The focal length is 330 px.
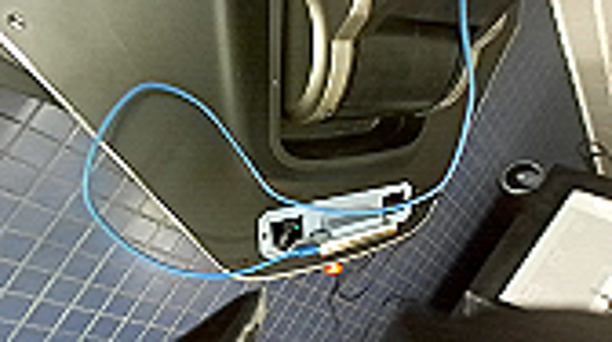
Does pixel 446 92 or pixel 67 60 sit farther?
pixel 446 92

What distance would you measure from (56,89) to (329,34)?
20.3 centimetres

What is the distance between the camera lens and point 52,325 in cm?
58.5

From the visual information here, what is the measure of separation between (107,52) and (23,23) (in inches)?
1.98

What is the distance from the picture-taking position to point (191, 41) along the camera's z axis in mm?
274

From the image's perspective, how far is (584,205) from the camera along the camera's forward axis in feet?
3.200

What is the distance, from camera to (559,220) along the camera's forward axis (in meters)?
0.996

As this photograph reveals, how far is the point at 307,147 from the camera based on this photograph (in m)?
0.363

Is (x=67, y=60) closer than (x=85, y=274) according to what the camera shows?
Yes

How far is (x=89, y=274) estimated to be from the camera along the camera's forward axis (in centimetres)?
59.0

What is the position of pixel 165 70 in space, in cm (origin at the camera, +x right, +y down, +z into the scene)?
(-11.3, -9.0, 27.0)

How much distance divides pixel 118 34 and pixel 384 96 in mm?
219

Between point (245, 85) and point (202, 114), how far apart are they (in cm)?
4.7

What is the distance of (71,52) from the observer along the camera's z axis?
0.237 meters

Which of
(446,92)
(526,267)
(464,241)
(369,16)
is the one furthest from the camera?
(464,241)

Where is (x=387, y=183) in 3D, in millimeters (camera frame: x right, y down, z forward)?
(111, 6, 422)

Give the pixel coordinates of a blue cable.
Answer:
[114, 114]

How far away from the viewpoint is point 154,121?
27.3cm
